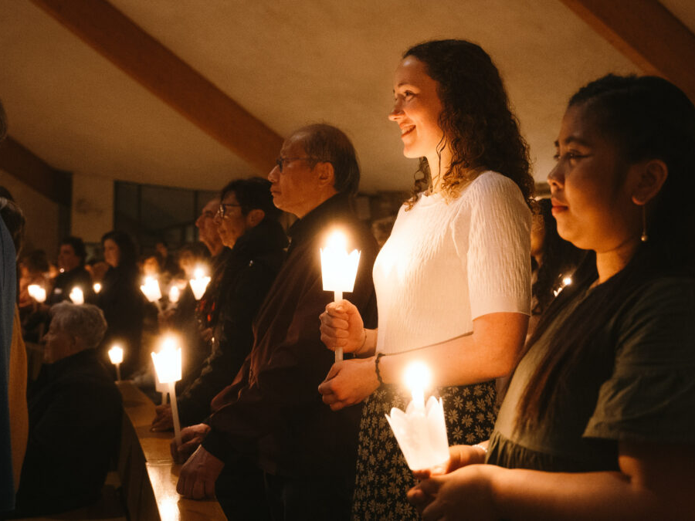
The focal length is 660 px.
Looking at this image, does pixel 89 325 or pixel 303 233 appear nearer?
pixel 303 233

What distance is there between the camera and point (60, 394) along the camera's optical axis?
3.01 m

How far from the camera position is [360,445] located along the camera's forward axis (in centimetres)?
142

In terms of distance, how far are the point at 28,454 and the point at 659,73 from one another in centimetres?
494

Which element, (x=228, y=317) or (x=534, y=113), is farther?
(x=534, y=113)

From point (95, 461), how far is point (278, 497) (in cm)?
159

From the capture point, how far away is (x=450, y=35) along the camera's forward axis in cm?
579

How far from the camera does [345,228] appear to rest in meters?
1.90

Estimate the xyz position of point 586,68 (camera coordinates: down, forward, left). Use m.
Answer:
(-1.67, 5.76, -2.07)

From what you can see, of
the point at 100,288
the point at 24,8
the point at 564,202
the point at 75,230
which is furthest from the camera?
the point at 75,230

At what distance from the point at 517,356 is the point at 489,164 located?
424 mm

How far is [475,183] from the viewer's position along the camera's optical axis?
1.24 meters

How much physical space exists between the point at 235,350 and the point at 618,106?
162 centimetres

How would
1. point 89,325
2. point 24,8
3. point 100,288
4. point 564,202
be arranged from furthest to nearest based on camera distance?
1. point 24,8
2. point 100,288
3. point 89,325
4. point 564,202

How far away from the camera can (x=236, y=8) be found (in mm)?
6334

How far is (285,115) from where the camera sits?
8.09 meters

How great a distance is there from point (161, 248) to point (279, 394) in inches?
352

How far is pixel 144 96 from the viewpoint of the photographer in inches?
359

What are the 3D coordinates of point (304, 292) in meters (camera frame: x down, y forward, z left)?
(0.09, 1.78, 0.12)

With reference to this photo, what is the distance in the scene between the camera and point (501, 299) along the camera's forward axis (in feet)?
3.63

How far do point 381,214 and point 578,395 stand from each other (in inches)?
405

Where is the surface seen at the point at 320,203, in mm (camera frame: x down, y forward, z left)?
(-174, 2011, 84)

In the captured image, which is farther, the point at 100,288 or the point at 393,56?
the point at 393,56
